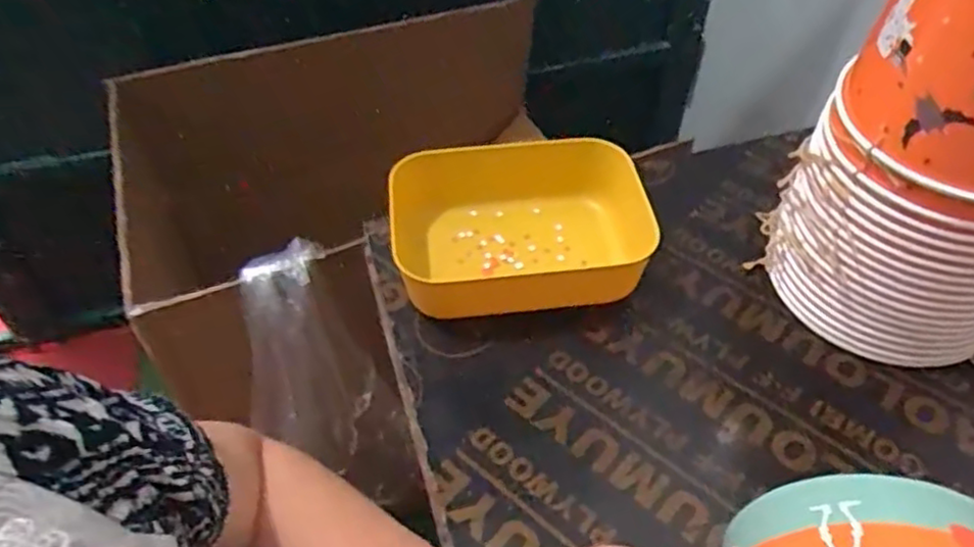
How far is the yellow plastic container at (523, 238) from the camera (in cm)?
53.7
